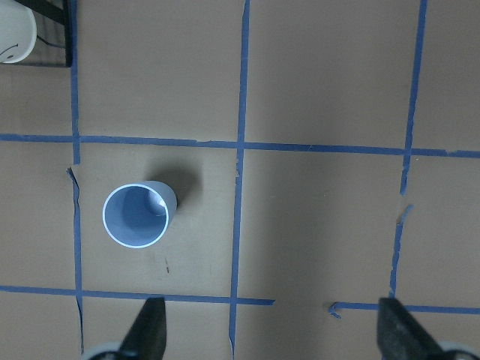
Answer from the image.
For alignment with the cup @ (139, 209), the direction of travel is left.
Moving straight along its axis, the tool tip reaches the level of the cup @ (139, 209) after 35.3 cm.
